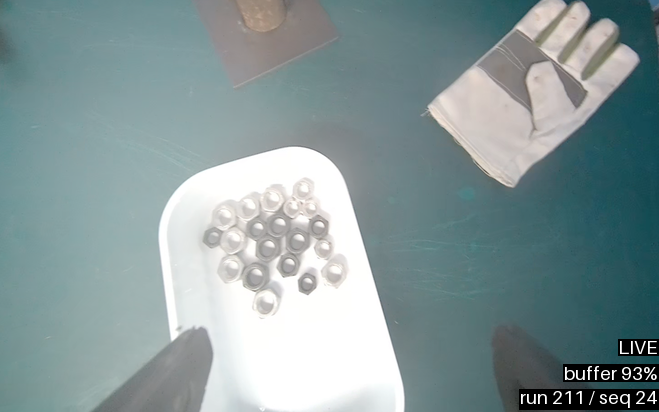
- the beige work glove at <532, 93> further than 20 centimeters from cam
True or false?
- True.
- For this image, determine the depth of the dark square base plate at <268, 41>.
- About 37.8 centimeters.
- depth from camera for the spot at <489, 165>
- About 34.5 centimeters.
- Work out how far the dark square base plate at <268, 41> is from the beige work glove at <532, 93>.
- About 33.5 centimeters.
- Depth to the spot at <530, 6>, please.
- About 39.4 centimeters.
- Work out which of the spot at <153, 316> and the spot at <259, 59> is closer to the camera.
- The spot at <153, 316>.
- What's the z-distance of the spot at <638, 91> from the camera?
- About 37.2 centimeters.
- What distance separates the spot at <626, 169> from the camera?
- About 35.2 centimeters.
